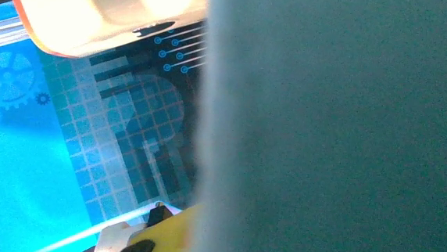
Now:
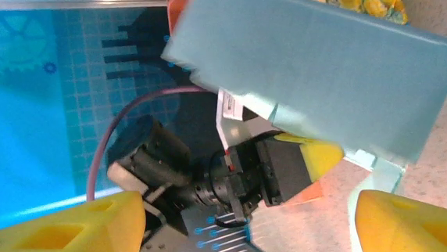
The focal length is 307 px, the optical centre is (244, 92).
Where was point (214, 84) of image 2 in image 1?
moved
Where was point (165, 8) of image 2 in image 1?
hidden
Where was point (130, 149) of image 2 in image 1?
moved
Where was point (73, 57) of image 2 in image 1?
[63, 83]
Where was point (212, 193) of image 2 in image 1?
out of view
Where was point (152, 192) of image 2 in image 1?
out of view
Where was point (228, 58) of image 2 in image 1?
out of view
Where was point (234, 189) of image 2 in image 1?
out of view
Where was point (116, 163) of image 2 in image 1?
out of view
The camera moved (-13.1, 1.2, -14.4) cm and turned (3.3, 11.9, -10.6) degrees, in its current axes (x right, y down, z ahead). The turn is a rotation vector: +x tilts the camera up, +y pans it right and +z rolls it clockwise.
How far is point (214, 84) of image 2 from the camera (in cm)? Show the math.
In image 1: it moved, so can't triangulate
Depth ≈ 11.1 cm
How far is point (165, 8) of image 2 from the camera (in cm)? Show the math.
In image 1: hidden, so can't triangulate
Depth ≈ 87.2 cm
